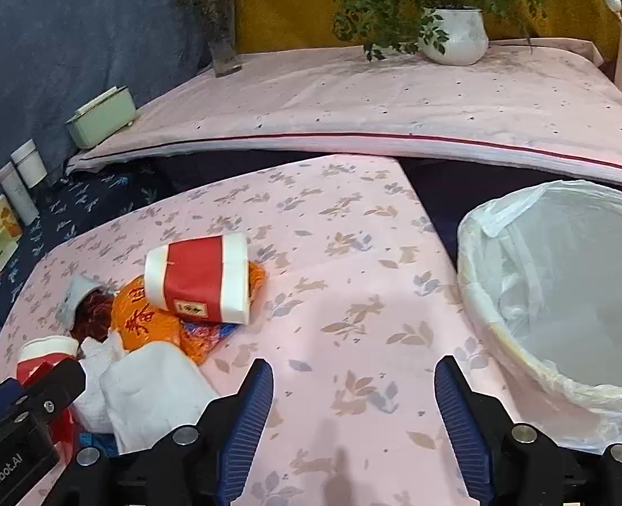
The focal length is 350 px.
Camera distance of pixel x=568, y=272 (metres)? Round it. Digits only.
0.35
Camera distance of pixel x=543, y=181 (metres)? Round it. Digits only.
0.37
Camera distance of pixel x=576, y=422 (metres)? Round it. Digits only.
0.17
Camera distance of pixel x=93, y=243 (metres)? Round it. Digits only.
0.50
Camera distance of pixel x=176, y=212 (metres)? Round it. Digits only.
0.47
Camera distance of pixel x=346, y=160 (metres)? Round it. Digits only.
0.47
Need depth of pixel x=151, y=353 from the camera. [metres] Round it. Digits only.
0.22
